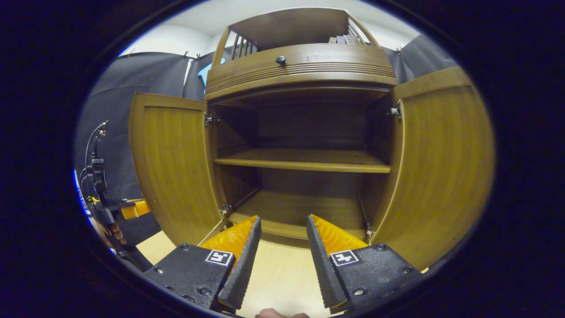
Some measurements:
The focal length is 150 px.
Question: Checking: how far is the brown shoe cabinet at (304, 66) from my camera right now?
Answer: 26.2 cm

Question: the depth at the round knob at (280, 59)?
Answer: 26.1 cm

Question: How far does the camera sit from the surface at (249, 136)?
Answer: 65.9 cm

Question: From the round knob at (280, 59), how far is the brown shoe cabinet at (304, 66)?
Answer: 6.2 cm

